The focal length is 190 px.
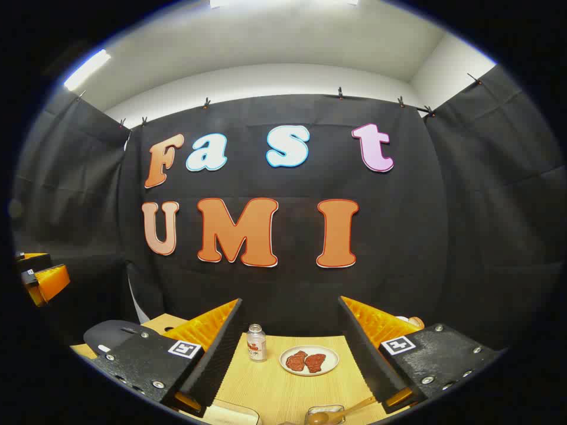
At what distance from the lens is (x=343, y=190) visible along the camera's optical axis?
0.747 m

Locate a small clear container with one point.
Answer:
[321,409]

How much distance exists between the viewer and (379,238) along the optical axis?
0.703m

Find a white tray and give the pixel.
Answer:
(230, 413)

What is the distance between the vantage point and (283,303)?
717 millimetres

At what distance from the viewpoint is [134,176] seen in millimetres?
783

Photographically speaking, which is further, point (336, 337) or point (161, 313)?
point (161, 313)

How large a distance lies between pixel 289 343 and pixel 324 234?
0.542 m

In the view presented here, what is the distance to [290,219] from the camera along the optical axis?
75.2 cm

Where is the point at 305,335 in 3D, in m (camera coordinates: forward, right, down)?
(0.682, 0.097, 0.632)

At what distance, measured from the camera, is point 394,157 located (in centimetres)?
74.0

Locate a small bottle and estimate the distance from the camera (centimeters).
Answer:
(256, 342), 45.5 centimeters

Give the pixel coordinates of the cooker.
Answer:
(106, 333)

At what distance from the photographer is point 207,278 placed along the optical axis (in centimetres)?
76.2

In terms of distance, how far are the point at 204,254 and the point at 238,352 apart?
0.501m

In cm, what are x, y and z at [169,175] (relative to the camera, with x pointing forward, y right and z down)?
(81.6, -57.9, -21.4)

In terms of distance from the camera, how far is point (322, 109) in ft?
2.620

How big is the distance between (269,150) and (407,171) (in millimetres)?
649

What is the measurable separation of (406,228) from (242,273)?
74.0cm

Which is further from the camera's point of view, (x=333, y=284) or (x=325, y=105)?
(x=325, y=105)
